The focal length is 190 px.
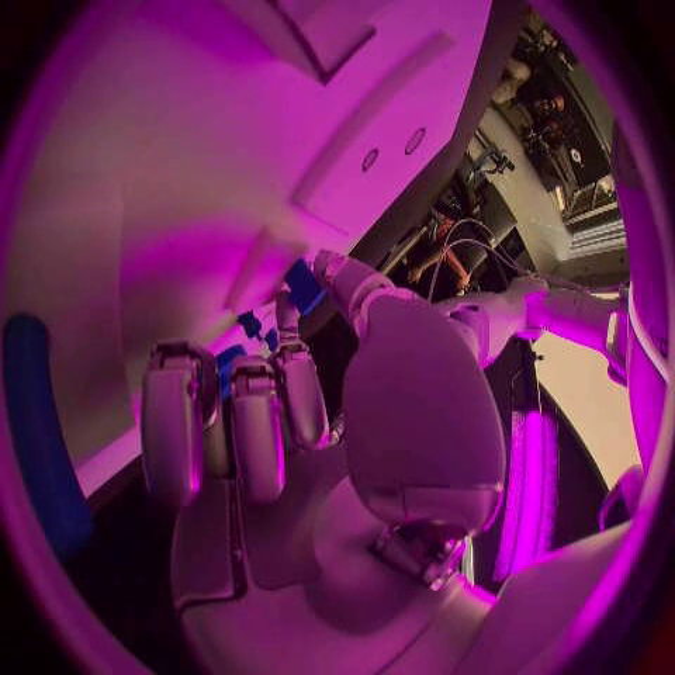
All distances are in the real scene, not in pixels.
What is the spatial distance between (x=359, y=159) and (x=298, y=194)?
1.46 inches

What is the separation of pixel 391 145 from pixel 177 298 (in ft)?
0.45

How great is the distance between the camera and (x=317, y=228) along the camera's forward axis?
0.404ft

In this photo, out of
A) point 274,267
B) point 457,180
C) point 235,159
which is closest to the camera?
point 235,159

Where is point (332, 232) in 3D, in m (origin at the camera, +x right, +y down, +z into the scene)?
(0.001, -0.068, 0.146)

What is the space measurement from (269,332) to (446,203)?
1.918ft

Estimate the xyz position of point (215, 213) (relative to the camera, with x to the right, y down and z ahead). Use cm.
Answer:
(-4.4, -3.8, 5.8)

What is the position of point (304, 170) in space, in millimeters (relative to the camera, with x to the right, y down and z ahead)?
(-13, -63, 76)

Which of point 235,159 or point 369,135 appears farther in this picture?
point 369,135

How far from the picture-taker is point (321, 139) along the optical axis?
67 millimetres

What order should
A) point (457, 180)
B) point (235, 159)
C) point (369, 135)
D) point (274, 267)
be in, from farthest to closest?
point (457, 180)
point (274, 267)
point (369, 135)
point (235, 159)

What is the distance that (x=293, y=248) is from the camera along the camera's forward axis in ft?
0.38

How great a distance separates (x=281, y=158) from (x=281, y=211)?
0.085 feet

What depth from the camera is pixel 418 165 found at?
0.15 meters

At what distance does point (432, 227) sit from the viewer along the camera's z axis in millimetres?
1129

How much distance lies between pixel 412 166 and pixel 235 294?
0.589 ft

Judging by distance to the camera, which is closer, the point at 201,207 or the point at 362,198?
the point at 201,207

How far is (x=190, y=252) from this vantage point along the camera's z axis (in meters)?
0.06

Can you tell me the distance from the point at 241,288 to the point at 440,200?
2.014 ft

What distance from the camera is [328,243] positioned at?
15.3 centimetres

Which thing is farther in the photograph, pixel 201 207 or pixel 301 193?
pixel 301 193

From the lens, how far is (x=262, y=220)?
0.08 meters

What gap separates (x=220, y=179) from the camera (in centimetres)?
5.0
